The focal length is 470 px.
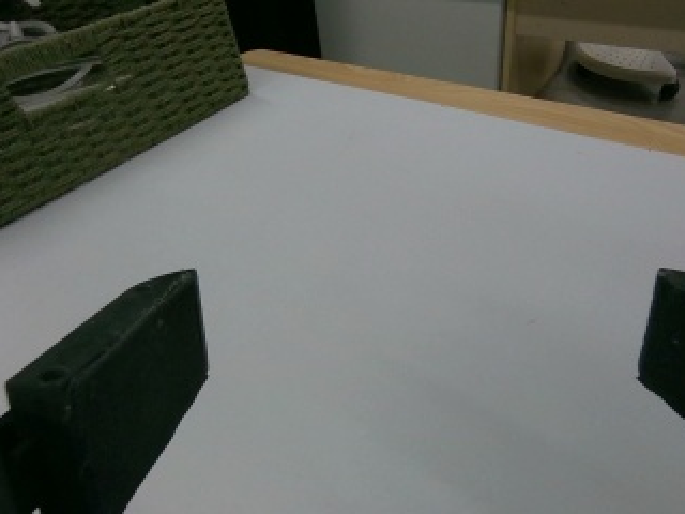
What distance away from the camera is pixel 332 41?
1725 millimetres

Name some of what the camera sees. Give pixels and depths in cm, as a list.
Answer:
- basket [88,129]: 44.9 cm

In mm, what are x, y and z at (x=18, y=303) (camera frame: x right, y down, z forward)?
(-229, 33, 348)

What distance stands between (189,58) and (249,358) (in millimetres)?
360

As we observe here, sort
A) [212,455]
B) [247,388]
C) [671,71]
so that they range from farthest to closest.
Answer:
[671,71] → [247,388] → [212,455]

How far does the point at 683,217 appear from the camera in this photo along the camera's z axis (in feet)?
1.009

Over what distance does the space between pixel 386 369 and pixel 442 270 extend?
84mm

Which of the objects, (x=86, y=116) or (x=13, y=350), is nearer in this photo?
(x=13, y=350)

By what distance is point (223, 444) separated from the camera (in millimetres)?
242

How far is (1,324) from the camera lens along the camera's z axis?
0.333 meters

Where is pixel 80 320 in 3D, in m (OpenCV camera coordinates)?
(-0.173, 0.042, 0.323)

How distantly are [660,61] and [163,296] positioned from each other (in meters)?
2.000

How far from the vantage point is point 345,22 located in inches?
64.86

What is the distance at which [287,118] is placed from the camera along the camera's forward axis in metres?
0.506

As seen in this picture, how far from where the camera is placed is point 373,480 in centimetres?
21.5

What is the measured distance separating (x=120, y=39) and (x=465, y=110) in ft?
1.095

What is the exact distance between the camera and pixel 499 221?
0.334 meters

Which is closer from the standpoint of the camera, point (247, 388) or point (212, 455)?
point (212, 455)
